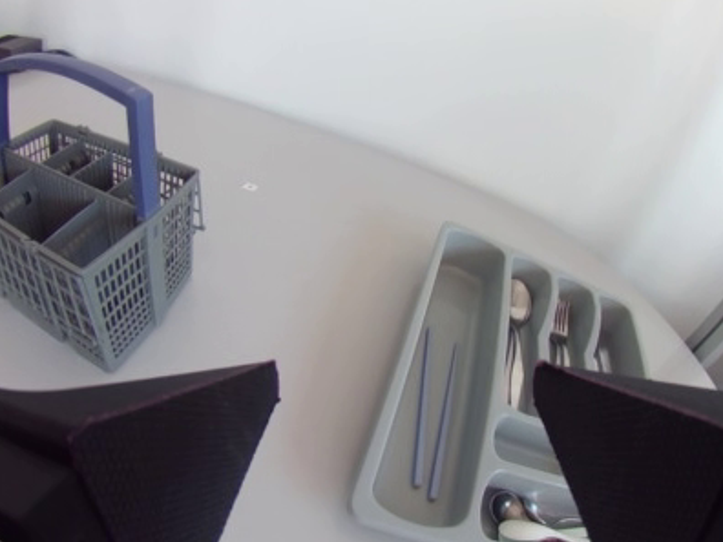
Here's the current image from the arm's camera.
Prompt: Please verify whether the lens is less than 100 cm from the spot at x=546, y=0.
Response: yes

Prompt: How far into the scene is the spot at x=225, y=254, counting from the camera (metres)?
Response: about 0.436 m

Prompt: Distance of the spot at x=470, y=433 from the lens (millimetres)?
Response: about 323 mm

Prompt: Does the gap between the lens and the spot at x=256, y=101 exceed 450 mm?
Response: yes

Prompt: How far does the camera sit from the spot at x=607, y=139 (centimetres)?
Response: about 61.9 cm

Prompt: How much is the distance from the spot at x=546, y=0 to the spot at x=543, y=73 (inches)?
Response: about 5.2 in

